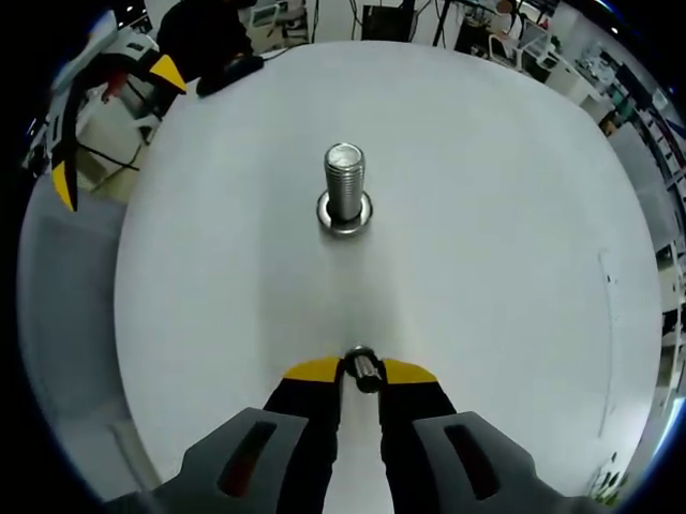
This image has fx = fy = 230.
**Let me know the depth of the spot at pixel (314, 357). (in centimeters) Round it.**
13

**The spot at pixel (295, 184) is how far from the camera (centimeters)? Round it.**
17

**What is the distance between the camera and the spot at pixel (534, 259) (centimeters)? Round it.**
15

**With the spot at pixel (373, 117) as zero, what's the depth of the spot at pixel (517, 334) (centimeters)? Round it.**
-5

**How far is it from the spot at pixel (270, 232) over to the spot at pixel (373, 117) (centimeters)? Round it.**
15

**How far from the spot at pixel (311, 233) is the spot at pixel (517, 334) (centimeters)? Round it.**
18

